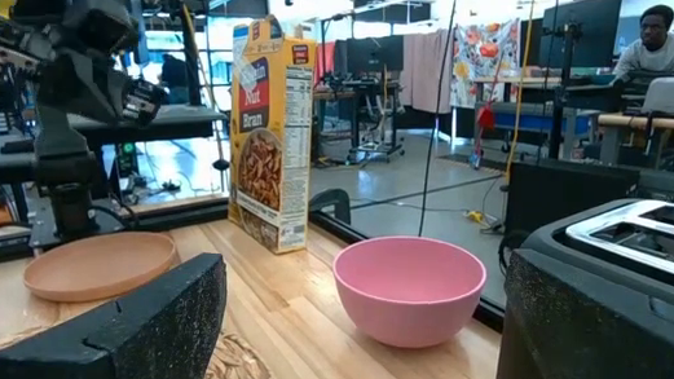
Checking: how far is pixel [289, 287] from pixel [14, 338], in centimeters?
Close to 29.4 cm.

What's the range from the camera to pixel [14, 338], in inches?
Close to 16.5 in.

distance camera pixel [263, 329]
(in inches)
Somewhere near 17.4 in.

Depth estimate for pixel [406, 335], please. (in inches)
Its depth is about 14.9 in.

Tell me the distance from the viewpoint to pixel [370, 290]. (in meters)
Looks like 0.475 m.

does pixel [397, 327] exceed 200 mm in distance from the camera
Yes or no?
yes

